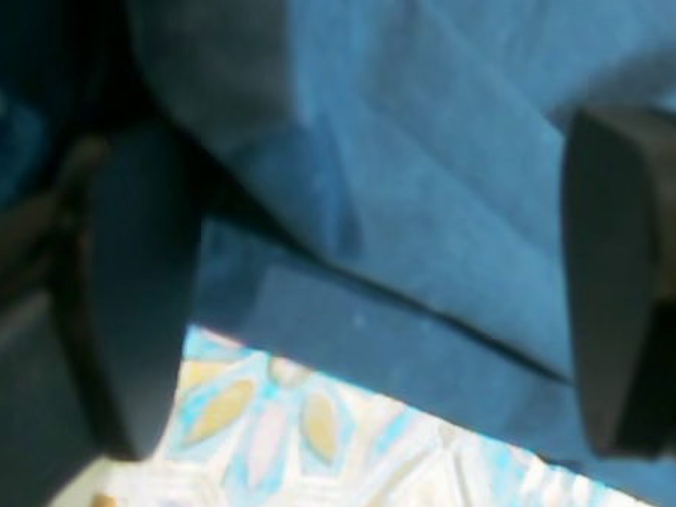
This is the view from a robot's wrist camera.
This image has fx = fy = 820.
For the surface at [85, 111] and the surface at [478, 385], which is farther from the camera?
=> The surface at [478, 385].
For the surface at [344, 176] and the surface at [29, 344], which is farther from the camera?
=> The surface at [344, 176].
For the surface at [481, 156] and the surface at [437, 480], which is farther from the camera?
=> The surface at [437, 480].
Estimate depth: the surface at [449, 23]. Roughly is fine. Write numbers in words.
=> Eighteen centimetres.
